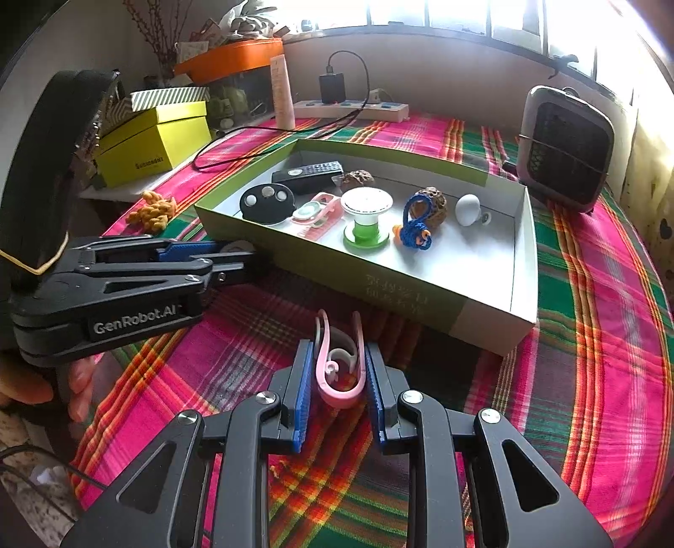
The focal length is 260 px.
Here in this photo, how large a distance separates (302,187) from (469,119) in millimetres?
469

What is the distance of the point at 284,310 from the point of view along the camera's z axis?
0.505 feet

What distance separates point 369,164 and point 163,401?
0.856 ft

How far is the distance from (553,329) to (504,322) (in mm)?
67

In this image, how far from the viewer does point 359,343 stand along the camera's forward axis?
11.3 centimetres

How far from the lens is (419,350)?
0.423 feet

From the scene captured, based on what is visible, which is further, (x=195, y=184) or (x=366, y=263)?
(x=195, y=184)

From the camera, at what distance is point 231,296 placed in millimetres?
165

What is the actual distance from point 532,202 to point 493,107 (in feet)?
1.214

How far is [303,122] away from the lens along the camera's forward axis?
0.436m

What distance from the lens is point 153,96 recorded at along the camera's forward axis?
275mm

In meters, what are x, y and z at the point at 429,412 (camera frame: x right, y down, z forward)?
(0.029, 0.040, 0.069)

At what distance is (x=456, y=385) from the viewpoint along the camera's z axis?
0.114 meters

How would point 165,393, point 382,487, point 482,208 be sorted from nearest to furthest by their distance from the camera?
point 382,487 → point 165,393 → point 482,208

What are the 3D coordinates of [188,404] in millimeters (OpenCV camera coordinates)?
(-82, 68, 117)

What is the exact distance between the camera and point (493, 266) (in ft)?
0.517

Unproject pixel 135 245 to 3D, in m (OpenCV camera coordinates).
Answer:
(-0.121, -0.023, 0.122)

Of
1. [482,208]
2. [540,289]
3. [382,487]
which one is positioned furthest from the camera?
[482,208]

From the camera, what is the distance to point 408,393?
78mm

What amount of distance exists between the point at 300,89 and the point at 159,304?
698 mm

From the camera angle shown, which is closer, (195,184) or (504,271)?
(504,271)

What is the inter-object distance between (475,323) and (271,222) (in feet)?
0.531

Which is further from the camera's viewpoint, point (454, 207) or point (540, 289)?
point (454, 207)
